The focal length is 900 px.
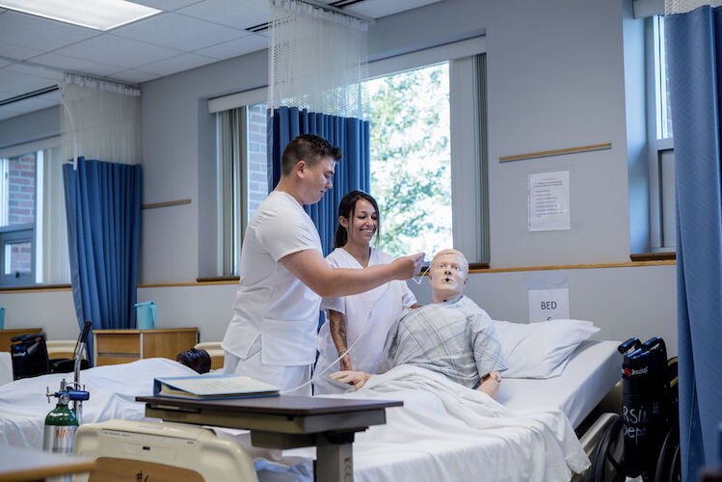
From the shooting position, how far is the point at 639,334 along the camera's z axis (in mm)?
4051

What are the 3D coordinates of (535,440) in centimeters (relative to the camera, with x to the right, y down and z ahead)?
(57, 65, 294)

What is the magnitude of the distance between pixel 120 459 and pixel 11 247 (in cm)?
628

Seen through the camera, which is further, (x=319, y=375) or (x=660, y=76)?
(x=660, y=76)

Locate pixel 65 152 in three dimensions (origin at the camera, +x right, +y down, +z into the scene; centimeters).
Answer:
(-209, -62, 635)

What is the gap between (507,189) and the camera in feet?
15.1

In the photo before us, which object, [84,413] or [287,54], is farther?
[287,54]

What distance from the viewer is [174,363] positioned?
4.56 meters

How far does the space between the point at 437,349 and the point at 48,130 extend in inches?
201

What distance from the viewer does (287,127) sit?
4.64m

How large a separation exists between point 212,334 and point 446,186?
2027 millimetres

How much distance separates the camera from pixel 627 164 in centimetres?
418

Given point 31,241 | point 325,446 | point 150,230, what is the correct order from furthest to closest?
point 31,241
point 150,230
point 325,446

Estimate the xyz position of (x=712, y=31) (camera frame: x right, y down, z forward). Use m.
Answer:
(1.26, -0.75, 3.23)

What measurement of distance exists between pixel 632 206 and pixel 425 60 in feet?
5.13

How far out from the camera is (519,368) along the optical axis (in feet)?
12.2

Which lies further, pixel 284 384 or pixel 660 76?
pixel 660 76

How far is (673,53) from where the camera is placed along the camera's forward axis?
3264 millimetres

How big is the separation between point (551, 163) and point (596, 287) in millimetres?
671

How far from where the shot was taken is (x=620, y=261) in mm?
4168

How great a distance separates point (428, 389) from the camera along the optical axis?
3049 mm

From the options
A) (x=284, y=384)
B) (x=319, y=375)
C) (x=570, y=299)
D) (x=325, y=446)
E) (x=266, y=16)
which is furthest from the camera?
(x=266, y=16)

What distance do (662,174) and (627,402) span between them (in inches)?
58.6
